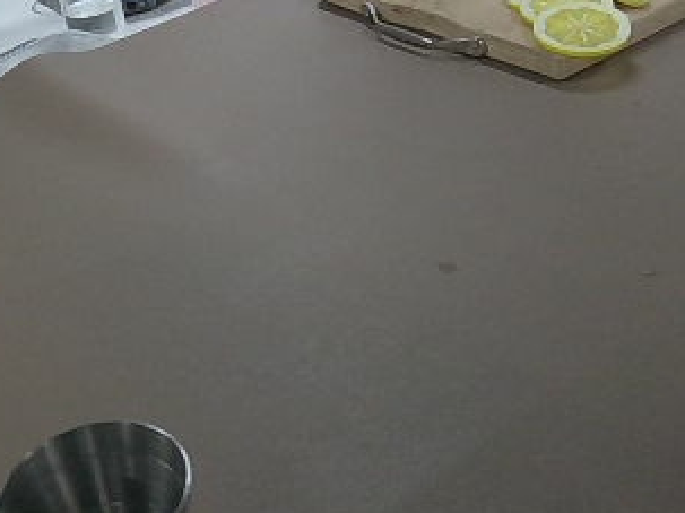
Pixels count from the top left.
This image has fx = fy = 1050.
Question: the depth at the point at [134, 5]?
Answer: 110.5 cm.

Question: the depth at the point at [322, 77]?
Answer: 68.9 cm.

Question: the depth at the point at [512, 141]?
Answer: 59.6 cm.

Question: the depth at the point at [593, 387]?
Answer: 43.4 cm.

